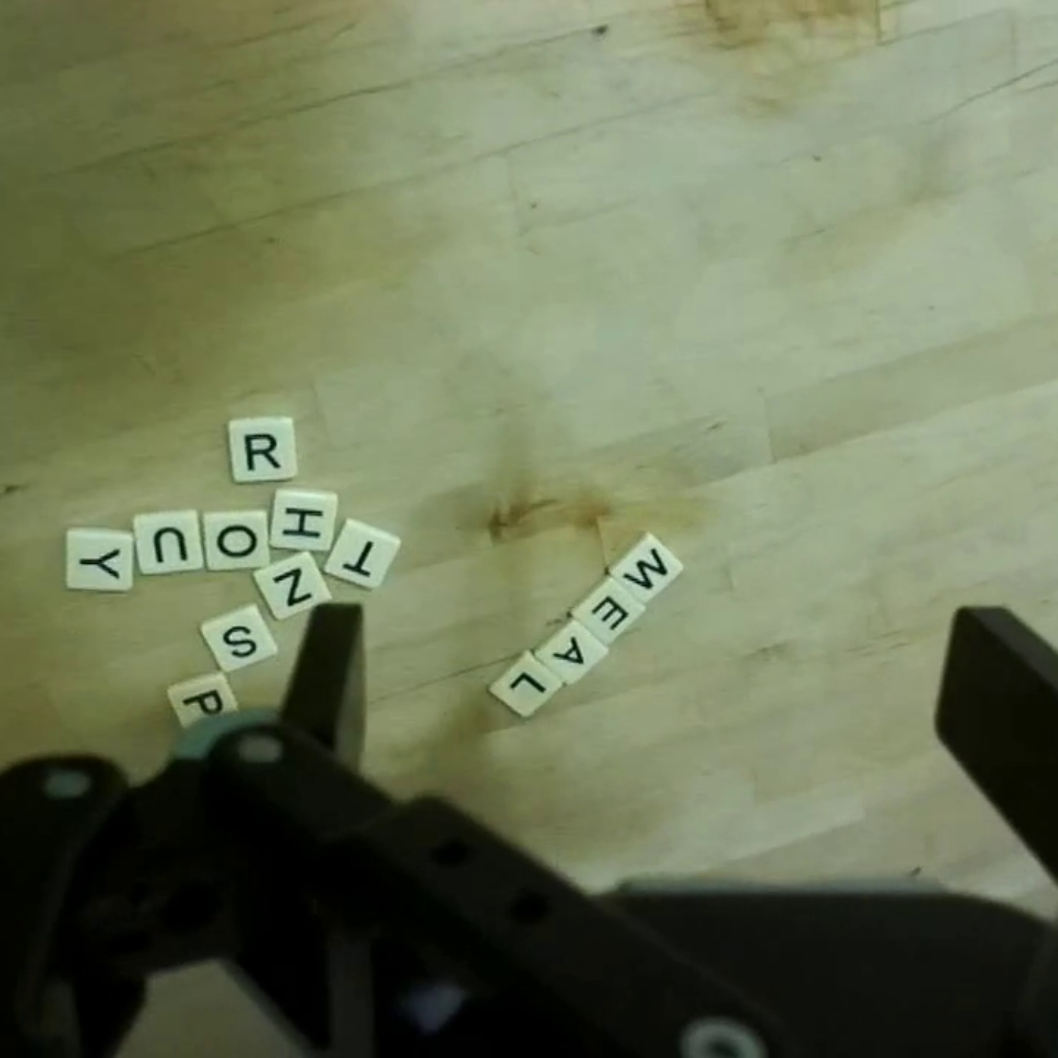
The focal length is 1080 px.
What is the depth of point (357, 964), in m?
0.10
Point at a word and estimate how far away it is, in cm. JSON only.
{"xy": [551, 666], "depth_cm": 36.2}
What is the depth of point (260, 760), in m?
0.11
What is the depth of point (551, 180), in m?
0.30
